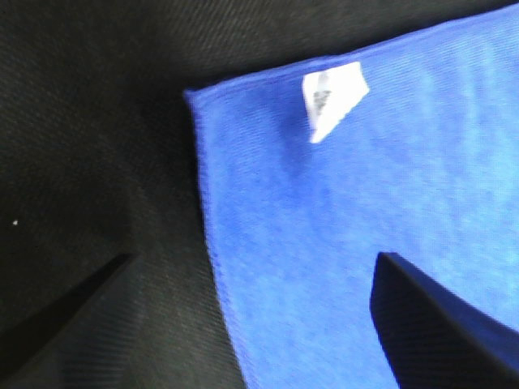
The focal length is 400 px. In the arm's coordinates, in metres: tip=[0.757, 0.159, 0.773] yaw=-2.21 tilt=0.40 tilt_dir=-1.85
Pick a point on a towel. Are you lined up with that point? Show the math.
Towel: at (413, 177)
Going straight down, the gripper lands at: (217, 235)
Gap right in the picture ≈ 0.097 m
Gap up in the picture ≈ 0.016 m
Picture right, in the arm's axes = (cos(yaw), sin(yaw)) = (cos(-2.21), sin(-2.21)) = (-0.597, -0.803)
Picture up, in the arm's axes = (-sin(yaw), cos(yaw)) = (0.803, -0.597)
Move = gap right × picture right + gap up × picture up = 0.097 × (-0.597, -0.803) + 0.016 × (0.803, -0.597) = (-0.045, -0.087) m
Target = tip + move = (0.757, 0.159) + (-0.045, -0.087) = (0.712, 0.072) m
Distance to move = √((-0.045)² + (-0.087)²) = 0.098 m
Lined up (within 0.02 m)? 0.098 ≥ 0.02, so no
